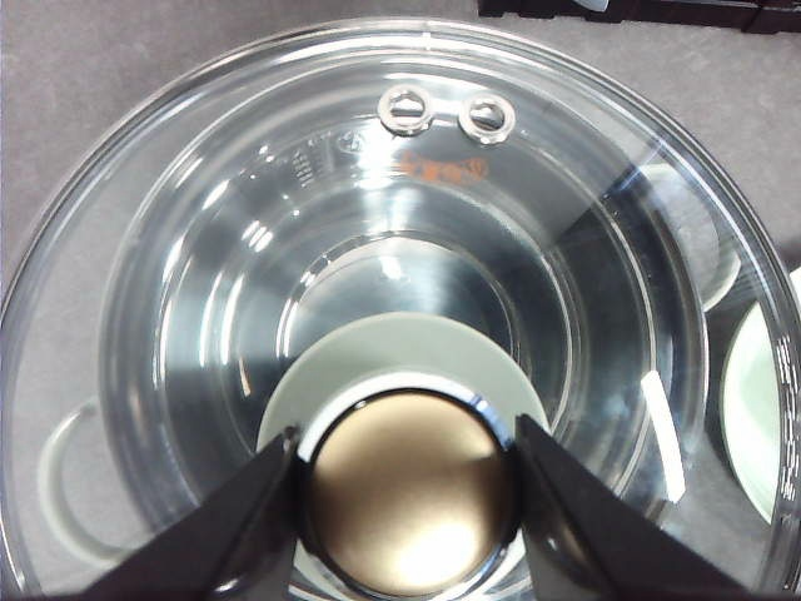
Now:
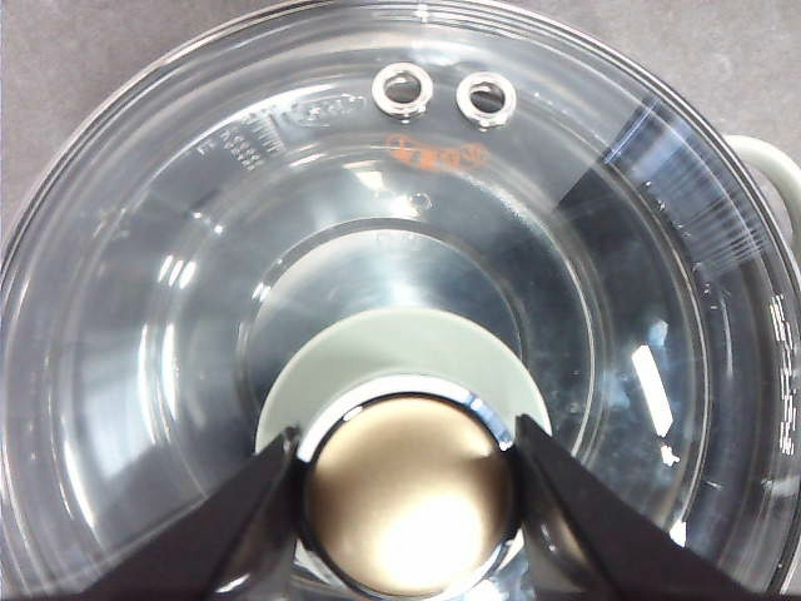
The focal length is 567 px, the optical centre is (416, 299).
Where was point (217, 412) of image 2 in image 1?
[261, 374]
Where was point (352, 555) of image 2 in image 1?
moved
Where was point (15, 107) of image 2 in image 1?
[107, 129]
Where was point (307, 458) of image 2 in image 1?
moved
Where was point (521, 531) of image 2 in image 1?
moved
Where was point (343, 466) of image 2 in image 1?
moved
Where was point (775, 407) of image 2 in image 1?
[698, 358]
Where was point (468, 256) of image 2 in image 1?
[469, 260]
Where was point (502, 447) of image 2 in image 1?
moved
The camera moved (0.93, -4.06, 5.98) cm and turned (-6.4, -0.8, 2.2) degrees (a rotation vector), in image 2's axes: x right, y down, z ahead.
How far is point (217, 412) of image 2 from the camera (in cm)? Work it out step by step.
Match in image 1: (261, 374)
Lens distortion: small
Without the rotation = (261, 374) rotated by (6.4, 0.8, -2.2) degrees = (273, 316)
Disparity in y = 316 - 412 = -96 px
Pixels from centre = 316 - 299 = 17 px
Depth = (focal length × move down - pixels from centre × move ahead) / disparity = (567 × (-4.06) - 17 × 5.98) / (-96) = (-2302.02 - 101.66) / (-96) = -2403.68 / (-96) = 25.0 cm
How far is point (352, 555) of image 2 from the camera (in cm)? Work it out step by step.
Match in image 1: it moved, so can't triangulate
Depth ≈ 10.9 cm
